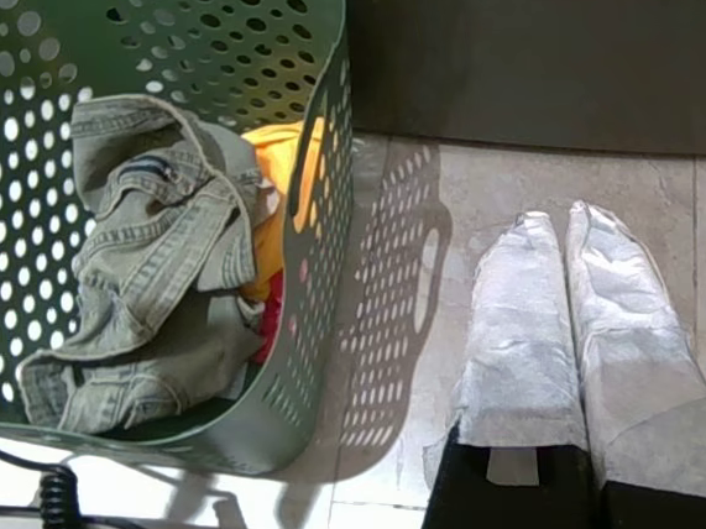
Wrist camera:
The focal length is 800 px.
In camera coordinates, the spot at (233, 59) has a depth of 73.4 cm.
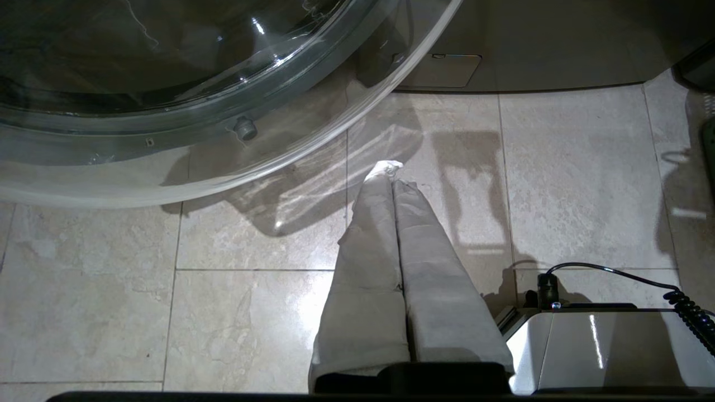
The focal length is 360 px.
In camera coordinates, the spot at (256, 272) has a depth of 69.8 cm.
